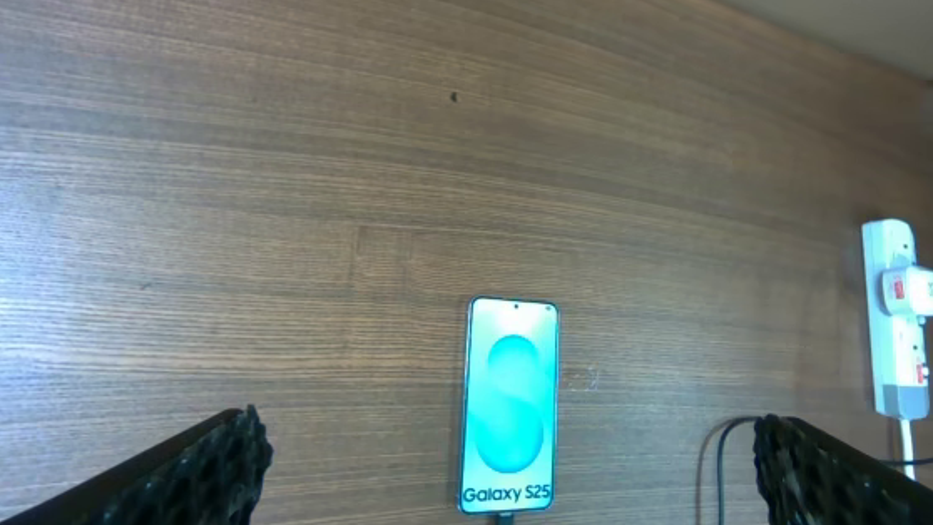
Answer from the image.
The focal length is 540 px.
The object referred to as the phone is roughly 142 millimetres long.
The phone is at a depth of 389 millimetres.
